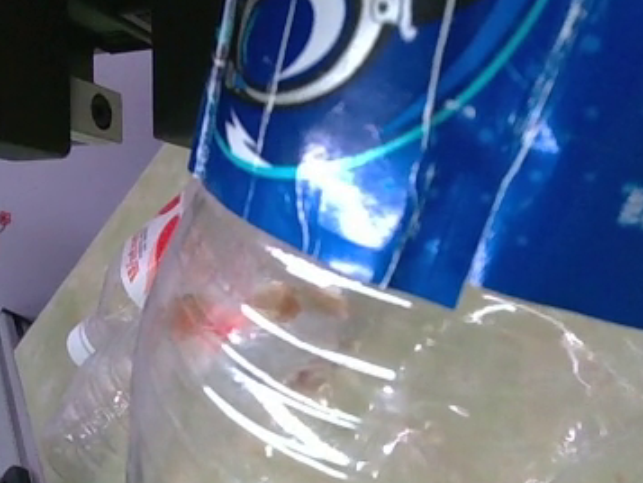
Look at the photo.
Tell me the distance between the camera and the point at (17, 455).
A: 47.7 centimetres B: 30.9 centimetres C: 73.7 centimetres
A
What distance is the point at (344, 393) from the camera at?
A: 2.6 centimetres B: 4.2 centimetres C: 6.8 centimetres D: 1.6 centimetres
C
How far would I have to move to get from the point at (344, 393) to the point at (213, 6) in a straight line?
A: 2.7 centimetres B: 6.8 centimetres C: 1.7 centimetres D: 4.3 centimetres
B
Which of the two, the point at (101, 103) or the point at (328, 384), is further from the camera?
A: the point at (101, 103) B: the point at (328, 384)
A
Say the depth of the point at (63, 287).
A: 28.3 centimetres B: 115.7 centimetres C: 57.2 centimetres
C
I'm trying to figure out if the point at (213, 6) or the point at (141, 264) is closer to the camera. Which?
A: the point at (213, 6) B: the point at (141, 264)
A
